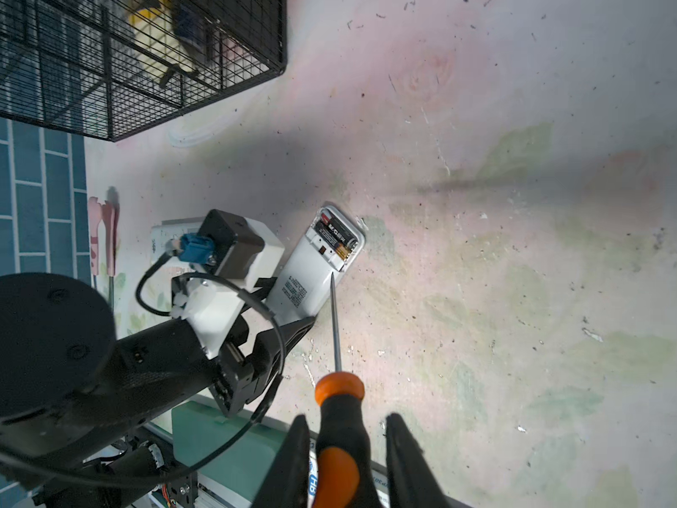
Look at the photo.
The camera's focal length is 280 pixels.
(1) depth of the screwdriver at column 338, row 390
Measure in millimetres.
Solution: I'd say 98 millimetres.
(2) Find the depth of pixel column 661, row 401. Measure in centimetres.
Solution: Roughly 16.2 centimetres.
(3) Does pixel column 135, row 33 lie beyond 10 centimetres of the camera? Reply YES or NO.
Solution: YES
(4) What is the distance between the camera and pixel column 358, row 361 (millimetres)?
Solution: 267 millimetres.
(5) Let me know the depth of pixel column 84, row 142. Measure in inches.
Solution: 23.0 inches from the camera.
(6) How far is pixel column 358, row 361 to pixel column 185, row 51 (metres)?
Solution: Best guess: 0.358 metres.
